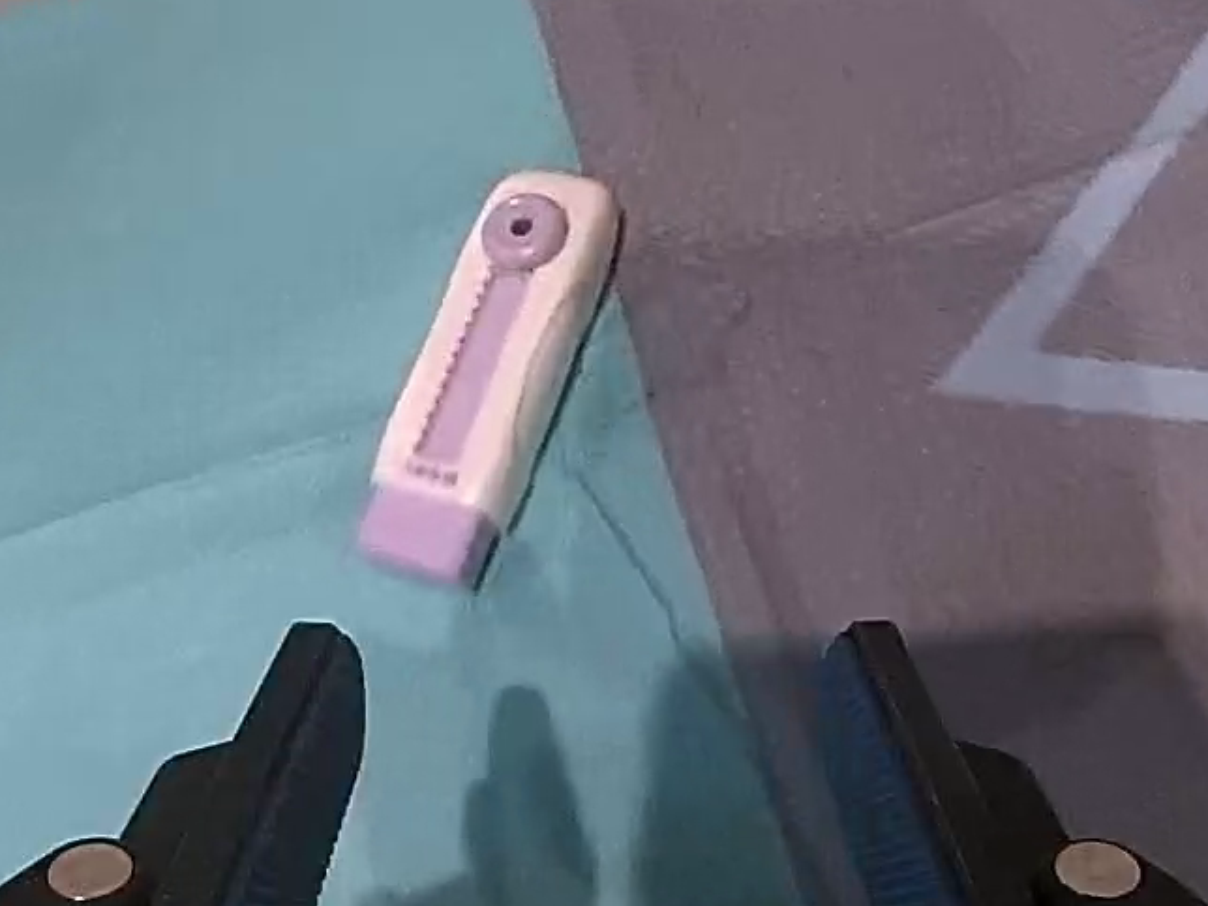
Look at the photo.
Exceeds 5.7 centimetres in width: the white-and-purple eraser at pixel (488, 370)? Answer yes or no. No
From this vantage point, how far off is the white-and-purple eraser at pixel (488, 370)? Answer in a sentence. The depth of the white-and-purple eraser at pixel (488, 370) is 0.192 metres.
